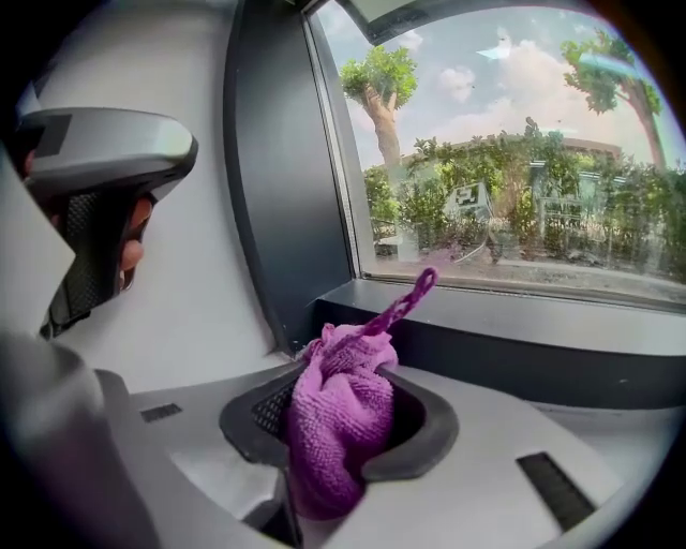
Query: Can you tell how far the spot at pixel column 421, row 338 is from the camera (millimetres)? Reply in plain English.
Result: It's 104 mm away.
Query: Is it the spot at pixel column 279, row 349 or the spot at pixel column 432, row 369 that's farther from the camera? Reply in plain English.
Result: the spot at pixel column 279, row 349
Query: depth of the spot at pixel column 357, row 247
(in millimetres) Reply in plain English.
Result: I'd estimate 213 mm.
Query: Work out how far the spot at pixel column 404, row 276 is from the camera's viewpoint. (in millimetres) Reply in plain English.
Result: Depth: 187 mm.
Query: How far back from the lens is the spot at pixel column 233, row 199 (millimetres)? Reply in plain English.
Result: Depth: 128 mm.
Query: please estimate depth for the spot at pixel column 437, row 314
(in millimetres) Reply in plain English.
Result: Somewhere near 105 mm.
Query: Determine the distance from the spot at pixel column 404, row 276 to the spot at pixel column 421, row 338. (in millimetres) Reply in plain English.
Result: Straight line: 97 mm.
